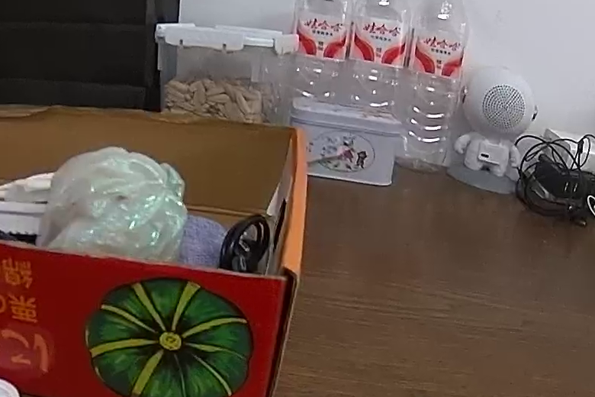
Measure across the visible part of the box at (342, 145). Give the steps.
Real span ≈ 6.7 cm
Opposite edges: (336, 178), (351, 108)
Span in the image = √((351 − 336)² + (178 − 108)²) = 72 px
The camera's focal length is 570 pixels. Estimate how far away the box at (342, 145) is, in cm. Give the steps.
Distance = focal length × real span ÷ span in the image = 570 × 6.7 ÷ 72 = 53.0 cm
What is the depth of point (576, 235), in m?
0.463
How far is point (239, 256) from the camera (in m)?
0.284
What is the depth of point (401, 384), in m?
0.250
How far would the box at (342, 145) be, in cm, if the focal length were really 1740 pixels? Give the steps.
Distance = focal length × real span ÷ span in the image = 1740 × 6.7 ÷ 72 = 161.9 cm
